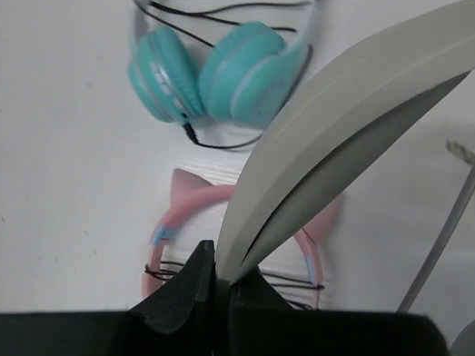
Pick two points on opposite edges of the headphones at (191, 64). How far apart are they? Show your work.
Physical size ≈ 15.3 cm
Edge pixels: (129, 64), (303, 64)
Apparent size = 303 - 129 = 174 px
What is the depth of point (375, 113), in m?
0.077
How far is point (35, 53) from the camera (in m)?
0.418
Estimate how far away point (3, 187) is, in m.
0.439
